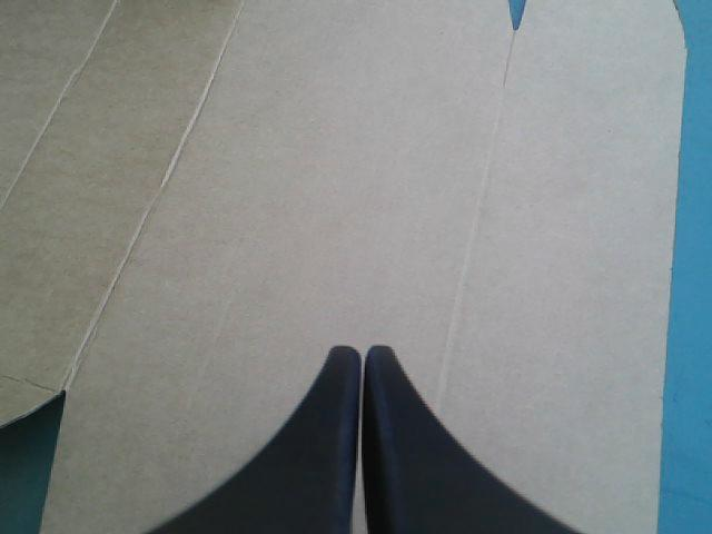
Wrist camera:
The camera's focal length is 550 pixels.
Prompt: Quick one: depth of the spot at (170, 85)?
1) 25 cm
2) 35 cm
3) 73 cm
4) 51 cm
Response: 2

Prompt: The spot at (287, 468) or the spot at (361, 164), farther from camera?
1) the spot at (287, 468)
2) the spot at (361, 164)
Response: 2

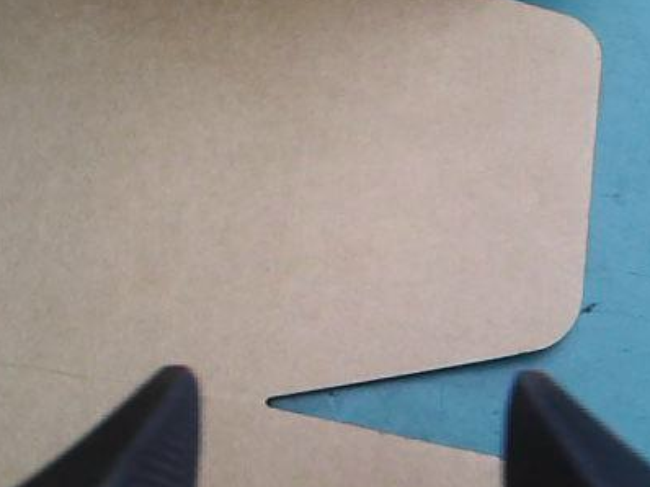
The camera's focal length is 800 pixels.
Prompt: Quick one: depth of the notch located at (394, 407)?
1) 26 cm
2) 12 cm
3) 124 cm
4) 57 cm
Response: 1

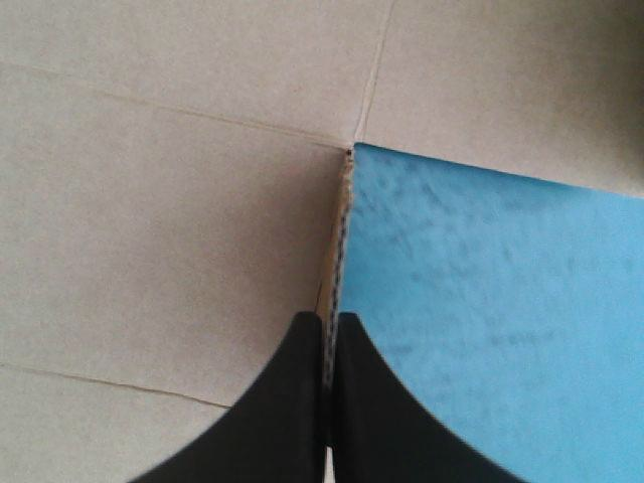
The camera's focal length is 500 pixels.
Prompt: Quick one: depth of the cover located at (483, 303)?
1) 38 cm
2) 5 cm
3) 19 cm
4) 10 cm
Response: 3

